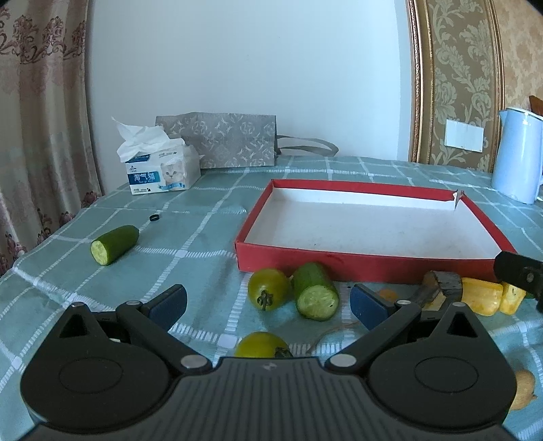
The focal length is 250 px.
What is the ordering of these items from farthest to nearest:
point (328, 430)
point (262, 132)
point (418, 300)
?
1. point (262, 132)
2. point (418, 300)
3. point (328, 430)

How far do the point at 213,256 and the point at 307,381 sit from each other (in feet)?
0.75

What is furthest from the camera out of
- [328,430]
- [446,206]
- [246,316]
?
[446,206]

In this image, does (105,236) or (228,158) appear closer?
(105,236)

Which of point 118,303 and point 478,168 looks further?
point 478,168

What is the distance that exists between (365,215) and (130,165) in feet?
1.41

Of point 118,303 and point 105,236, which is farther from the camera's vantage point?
point 105,236

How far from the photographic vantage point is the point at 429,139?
2.146 feet

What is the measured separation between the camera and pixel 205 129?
1.756 ft

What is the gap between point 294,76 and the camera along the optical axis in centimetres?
72.5

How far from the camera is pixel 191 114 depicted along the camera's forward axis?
1.764 feet

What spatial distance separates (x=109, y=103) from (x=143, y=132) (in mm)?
682

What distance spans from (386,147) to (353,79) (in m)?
0.26

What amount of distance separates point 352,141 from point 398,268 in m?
0.69

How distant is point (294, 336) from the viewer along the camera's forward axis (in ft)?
0.58

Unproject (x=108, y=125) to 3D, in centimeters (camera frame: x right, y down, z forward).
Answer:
(-69.2, -43.4, 86.6)

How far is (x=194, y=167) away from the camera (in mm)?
490

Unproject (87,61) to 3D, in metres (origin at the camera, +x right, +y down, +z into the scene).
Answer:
(-0.809, -0.728, 0.723)

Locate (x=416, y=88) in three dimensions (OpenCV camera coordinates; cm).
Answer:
(44.1, -41.3, 58.7)

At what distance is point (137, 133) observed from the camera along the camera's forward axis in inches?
16.42

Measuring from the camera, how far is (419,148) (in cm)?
67.1

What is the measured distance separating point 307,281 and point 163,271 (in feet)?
0.50

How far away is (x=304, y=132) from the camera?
2.645 feet
